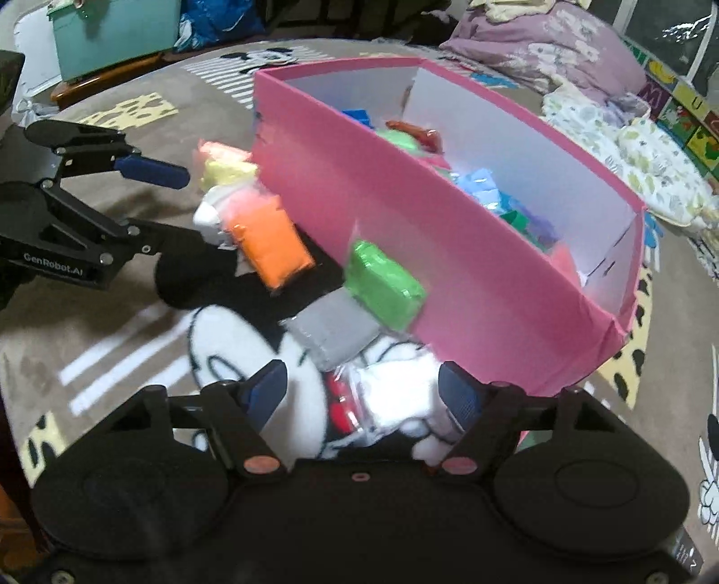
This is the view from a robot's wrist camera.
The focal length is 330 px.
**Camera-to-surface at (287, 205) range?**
24.9cm

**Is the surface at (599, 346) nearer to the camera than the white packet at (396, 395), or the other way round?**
the surface at (599, 346)

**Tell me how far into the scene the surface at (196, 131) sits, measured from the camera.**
31.4cm

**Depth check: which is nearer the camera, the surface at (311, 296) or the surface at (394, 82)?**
the surface at (311, 296)

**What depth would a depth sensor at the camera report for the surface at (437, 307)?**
18.2cm

